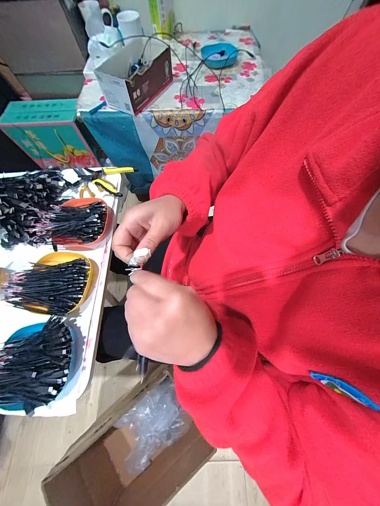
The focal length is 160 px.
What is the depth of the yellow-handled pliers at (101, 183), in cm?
48.7
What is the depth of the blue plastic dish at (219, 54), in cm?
68.2
